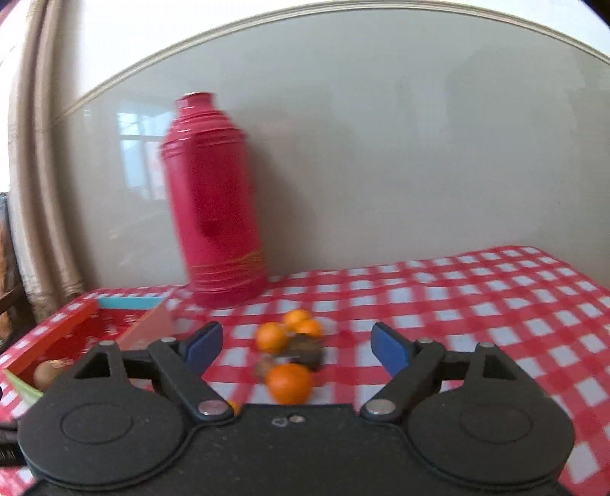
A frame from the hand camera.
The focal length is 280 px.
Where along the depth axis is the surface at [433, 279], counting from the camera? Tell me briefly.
It's roughly 41.8 centimetres from the lens.
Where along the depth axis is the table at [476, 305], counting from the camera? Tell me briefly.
It's roughly 32.5 centimetres from the lens.
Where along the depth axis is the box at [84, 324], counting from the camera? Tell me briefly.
It's roughly 36.2 centimetres from the lens.
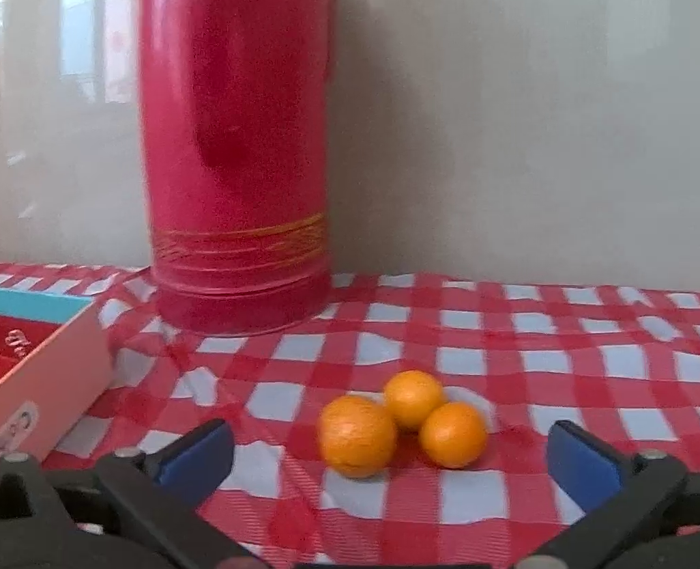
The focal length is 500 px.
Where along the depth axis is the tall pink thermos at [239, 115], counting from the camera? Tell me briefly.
It's roughly 30.0 centimetres from the lens.
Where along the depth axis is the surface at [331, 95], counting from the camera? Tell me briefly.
It's roughly 43.1 centimetres from the lens.
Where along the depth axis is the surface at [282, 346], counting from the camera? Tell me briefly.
It's roughly 34.3 centimetres from the lens.
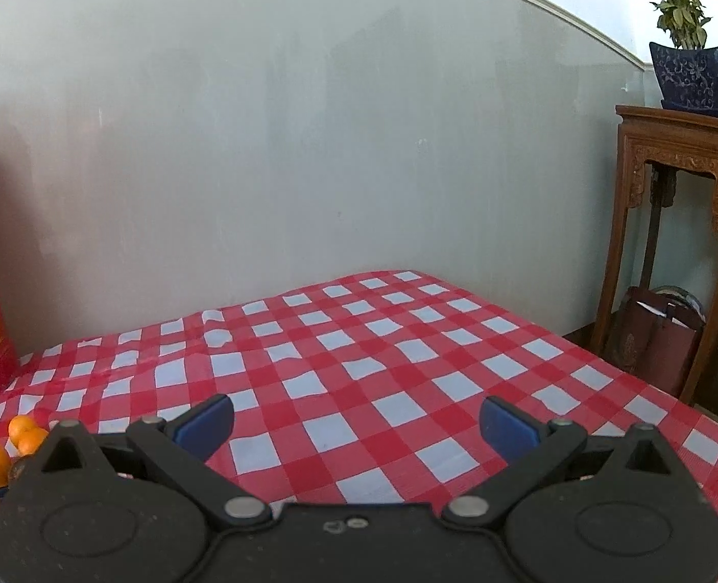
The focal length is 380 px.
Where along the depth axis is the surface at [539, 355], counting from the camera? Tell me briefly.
It's roughly 32.5 centimetres from the lens.
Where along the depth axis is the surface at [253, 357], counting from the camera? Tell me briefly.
It's roughly 34.1 centimetres from the lens.
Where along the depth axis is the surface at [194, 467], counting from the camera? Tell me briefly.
It's roughly 6.6 centimetres from the lens.
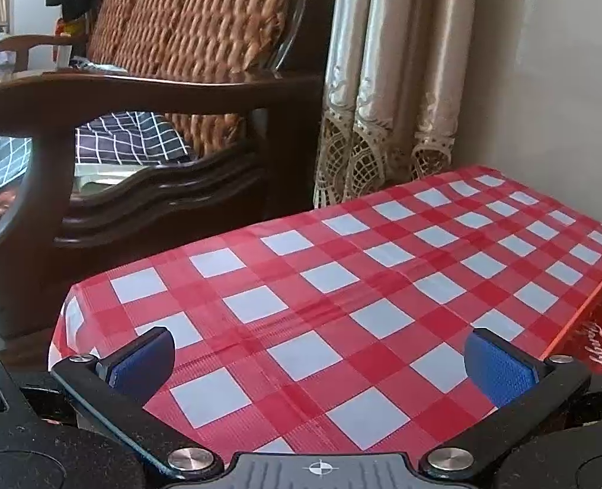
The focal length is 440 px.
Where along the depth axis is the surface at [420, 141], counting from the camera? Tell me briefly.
It's roughly 61.1 centimetres from the lens.
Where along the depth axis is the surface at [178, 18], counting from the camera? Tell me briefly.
It's roughly 99.2 centimetres from the lens.
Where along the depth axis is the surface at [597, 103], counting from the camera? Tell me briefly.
It's roughly 45.1 centimetres from the lens.
